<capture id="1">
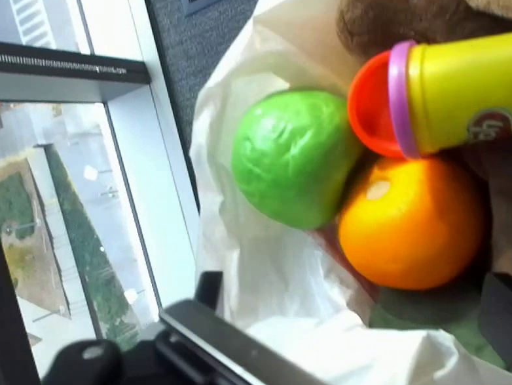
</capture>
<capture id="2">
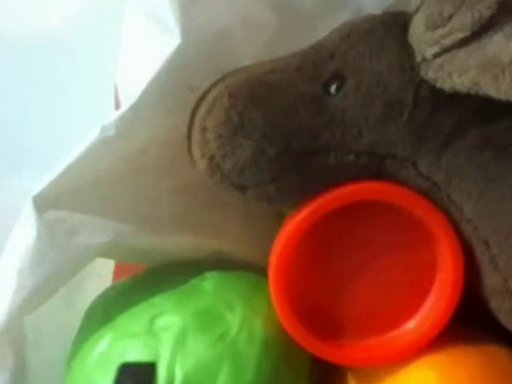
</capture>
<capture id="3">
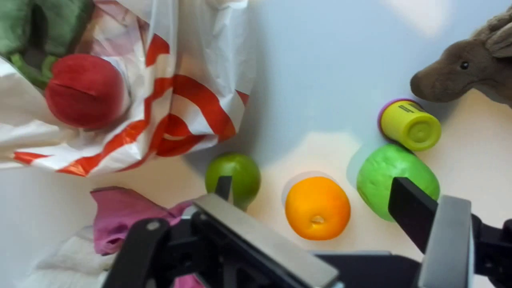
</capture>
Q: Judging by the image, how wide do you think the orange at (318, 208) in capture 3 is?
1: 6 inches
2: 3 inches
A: 2: 3 inches
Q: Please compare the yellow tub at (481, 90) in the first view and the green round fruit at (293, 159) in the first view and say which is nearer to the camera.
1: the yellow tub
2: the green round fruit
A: 1: the yellow tub
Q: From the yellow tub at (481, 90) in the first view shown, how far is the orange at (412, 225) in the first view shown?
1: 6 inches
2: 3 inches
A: 2: 3 inches
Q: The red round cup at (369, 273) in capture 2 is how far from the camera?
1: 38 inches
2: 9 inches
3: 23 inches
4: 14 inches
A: 2: 9 inches
